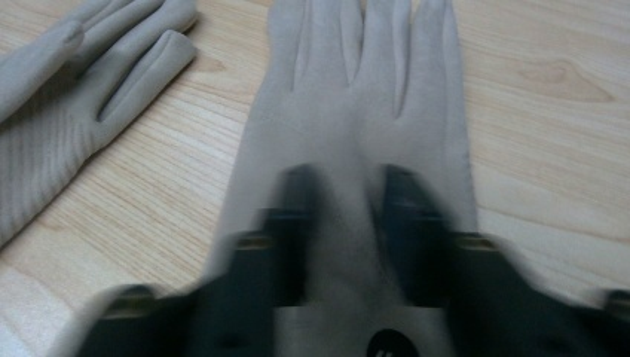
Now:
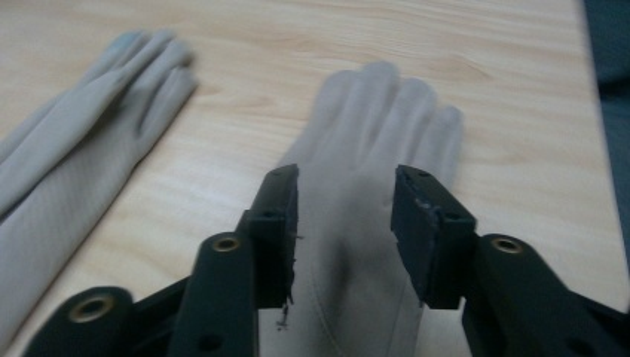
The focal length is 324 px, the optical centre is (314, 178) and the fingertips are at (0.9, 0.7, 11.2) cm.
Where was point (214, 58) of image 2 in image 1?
[228, 24]
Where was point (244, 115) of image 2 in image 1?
[247, 106]
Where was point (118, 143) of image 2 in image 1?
[71, 123]
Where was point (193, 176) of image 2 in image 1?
[162, 184]
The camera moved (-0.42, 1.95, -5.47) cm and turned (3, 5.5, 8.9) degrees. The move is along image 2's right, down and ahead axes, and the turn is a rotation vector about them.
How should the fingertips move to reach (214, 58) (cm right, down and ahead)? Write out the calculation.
Same point in image 1: (228, 24)
Lens distortion: small
Without the rotation = (228, 24) rotated by (-3, -5.5, -8.9) degrees = (174, 57)
Disparity in x = 174 - 214 = -40 px
Pixels from centre = 174 - 314 = -140 px
Depth = (focal length * move right - pixels from centre * move ahead) / disparity = (324 * (-0.42) - (-140) * (-5.47)) / (-40) = (-136.08 - 765.8) / (-40) = -901.88 / (-40) = 22.5 cm
Right of the camera = (x - centre x) * depth / focal length = (214 - 314) * 22.5 / 324 = -6.9 cm
Down from the camera = (y - centre y) * depth / focal length = (58 - 178) * 22.5 / 324 = -8.3 cm
From the fingertips = (right, down, depth) - fingertips = (-6.9, -8.3, 22.5) - (0.9, 0.7, 11.2) = (-7.8, -9.0, 11.3) cm
Is that point where the fingertips would close? no
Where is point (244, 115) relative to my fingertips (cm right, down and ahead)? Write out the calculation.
Same point in image 1: (247, 106)
Lens distortion: small
Without the rotation = (247, 106) rotated by (-3, -5.5, -8.9) degrees = (205, 136)
Disparity in x = 205 - 244 = -39 px
Pixels from centre = 205 - 314 = -109 px
Depth = (focal length * move right - pixels from centre * move ahead) / disparity = (324 * (-0.42) - (-109) * (-5.47)) / (-39) = (-136.08 - 596.23) / (-39) = -732.31 / (-39) = 18.8 cm
Right of the camera = (x - centre x) * depth / focal length = (244 - 314) * 18.8 / 324 = -4.1 cm
Down from the camera = (y - centre y) * depth / focal length = (115 - 178) * 18.8 / 324 = -3.7 cm
From the fingertips = (right, down, depth) - fingertips = (-4.1, -3.7, 18.8) - (0.9, 0.7, 11.2) = (-5.0, -4.4, 7.6) cm
Is that point where the fingertips would close? no
